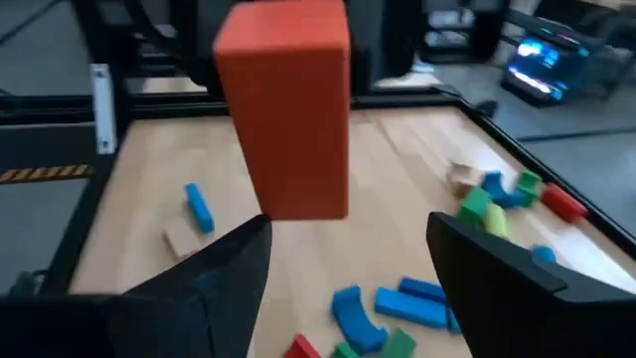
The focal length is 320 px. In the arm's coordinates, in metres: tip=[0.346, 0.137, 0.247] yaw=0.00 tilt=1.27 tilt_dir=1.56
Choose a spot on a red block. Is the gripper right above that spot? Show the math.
Red block: pixel (285, 104)
Spot straight below the gripper: (347, 231)
Offset right in the image ≈ -0.020 m
Offset up in the image ≈ -0.003 m
Image right, in the arm's axes = (cos(yaw), sin(yaw)) = (cos(0.00), sin(0.00)) = (1.000, 0.000)
Image up, in the arm's axes = (-sin(yaw), cos(yaw)) = (0.000, 1.000)
Move = offset right × image right + offset up × image up = -0.020 × (1.000, 0.000) + (-0.003) × (0.000, 1.000) = (-0.020, -0.003) m
Target = tip + move = (0.346, 0.137) + (-0.020, -0.003) = (0.326, 0.134) m
Length of the move = √((-0.020)² + (-0.003)²) = 0.02022 m
Lined up (within 0.02 m)? 0.02022 ≥ 0.02, so no
